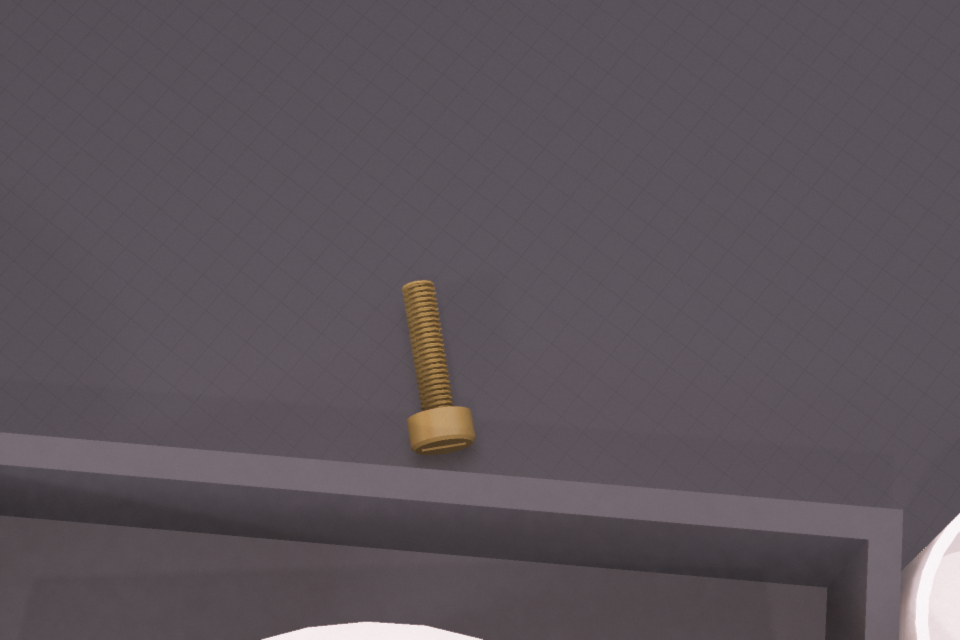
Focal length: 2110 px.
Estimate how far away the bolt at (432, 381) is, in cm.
63.1
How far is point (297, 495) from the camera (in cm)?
54.7
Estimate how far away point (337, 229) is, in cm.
64.1
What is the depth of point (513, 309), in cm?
63.3
